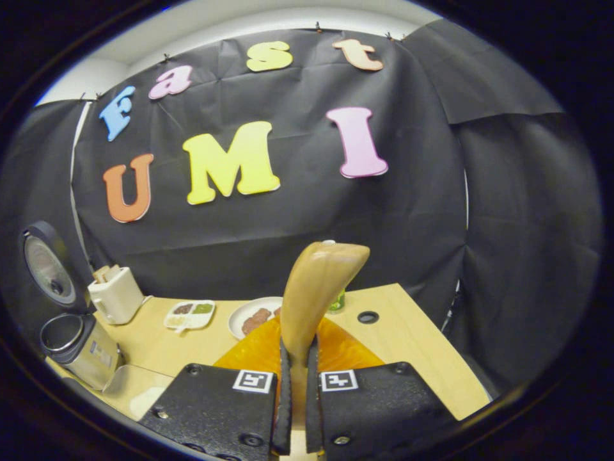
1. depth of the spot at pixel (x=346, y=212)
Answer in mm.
732 millimetres.
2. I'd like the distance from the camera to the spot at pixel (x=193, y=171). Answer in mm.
691 millimetres.
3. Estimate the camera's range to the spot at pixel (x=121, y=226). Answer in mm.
668 millimetres.
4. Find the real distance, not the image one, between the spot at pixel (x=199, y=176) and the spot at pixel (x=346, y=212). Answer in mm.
581 millimetres.
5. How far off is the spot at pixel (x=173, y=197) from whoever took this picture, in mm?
694 millimetres.
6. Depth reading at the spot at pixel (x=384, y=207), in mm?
725 millimetres.
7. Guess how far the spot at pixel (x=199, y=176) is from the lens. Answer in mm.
699 millimetres.
